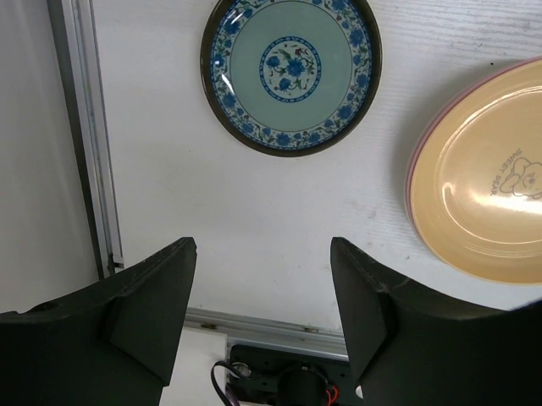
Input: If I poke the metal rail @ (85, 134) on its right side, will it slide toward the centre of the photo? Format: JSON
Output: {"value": "no"}
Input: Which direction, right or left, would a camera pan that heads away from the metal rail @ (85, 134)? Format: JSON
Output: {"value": "right"}
